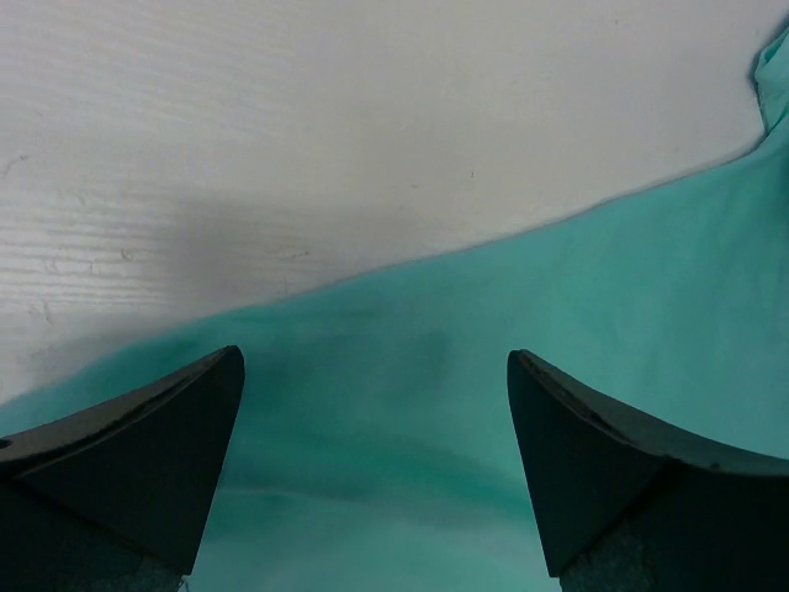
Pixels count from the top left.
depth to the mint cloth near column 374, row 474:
18.2 cm
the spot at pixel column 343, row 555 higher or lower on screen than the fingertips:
lower
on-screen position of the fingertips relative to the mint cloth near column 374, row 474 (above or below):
above
